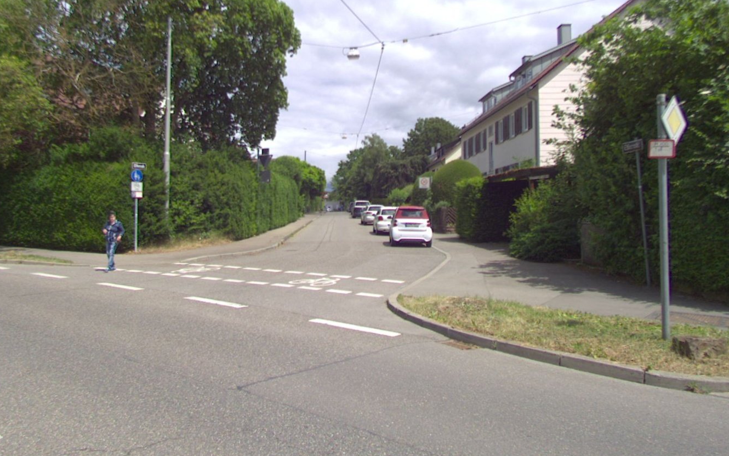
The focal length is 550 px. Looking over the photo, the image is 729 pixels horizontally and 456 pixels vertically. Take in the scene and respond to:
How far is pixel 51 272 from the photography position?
1348cm

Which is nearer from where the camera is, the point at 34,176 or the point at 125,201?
the point at 125,201

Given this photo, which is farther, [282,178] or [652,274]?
[282,178]

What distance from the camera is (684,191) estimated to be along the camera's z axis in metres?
10.1

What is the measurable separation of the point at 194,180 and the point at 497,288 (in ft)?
45.7

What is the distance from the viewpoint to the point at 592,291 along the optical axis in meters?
10.5

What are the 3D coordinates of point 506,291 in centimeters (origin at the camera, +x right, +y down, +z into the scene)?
(261, 114, 1055)

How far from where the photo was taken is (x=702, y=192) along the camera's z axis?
9696 mm

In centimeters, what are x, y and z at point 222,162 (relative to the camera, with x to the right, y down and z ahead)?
(-599, -268, 2251)

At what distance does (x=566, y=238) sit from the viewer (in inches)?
594

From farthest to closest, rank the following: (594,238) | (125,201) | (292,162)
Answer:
(292,162) → (125,201) → (594,238)

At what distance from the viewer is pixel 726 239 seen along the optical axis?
9.31 meters

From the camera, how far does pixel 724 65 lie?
31.9ft

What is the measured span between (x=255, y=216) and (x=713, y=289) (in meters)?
19.4

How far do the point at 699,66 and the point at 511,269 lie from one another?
19.4ft

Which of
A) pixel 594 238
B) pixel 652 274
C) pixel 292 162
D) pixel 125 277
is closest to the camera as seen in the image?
pixel 652 274

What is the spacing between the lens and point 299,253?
18744 millimetres

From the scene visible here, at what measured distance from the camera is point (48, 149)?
22669mm

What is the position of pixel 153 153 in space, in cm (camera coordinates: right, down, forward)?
(-815, -280, 2035)

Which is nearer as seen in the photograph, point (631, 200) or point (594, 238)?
point (631, 200)

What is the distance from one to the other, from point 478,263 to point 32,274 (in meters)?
11.6

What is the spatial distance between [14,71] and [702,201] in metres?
19.9

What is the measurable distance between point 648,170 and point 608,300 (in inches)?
122
